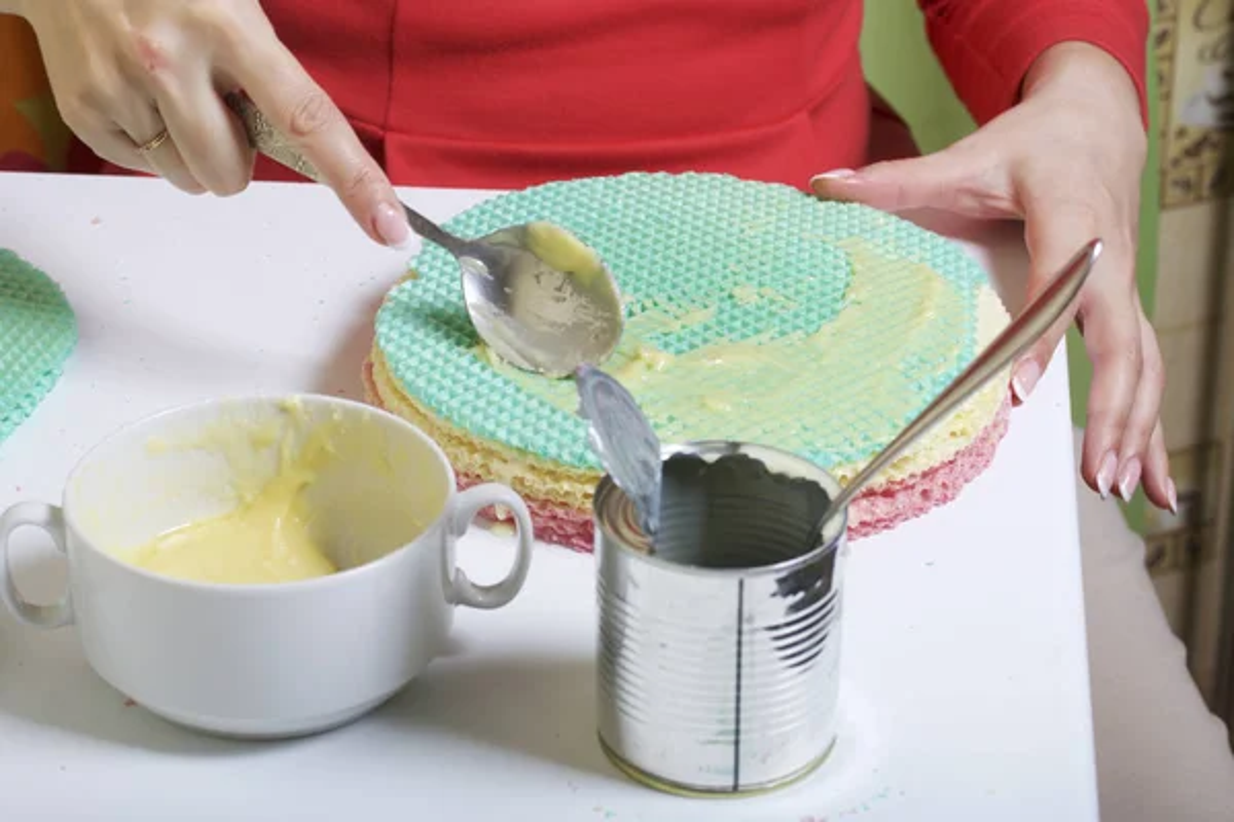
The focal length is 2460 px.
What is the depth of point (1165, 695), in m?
1.061
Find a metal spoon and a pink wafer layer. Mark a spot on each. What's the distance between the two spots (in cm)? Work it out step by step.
Metal spoon: at (506, 276), depth ≈ 90.4 cm
Pink wafer layer: at (864, 510), depth ≈ 82.6 cm
Gap across the image ≈ 14.9 cm
Depth gap = 90.4 − 82.6 = 7.8 cm
Total distance = √(gap across the image² + depth gap²) = √(14.9² + 7.8²) = 16.8 cm
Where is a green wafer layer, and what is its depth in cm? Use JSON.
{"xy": [694, 274], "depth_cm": 93.4}
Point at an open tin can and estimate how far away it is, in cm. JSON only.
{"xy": [718, 623], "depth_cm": 68.1}
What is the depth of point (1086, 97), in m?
1.104
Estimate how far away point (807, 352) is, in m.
0.875
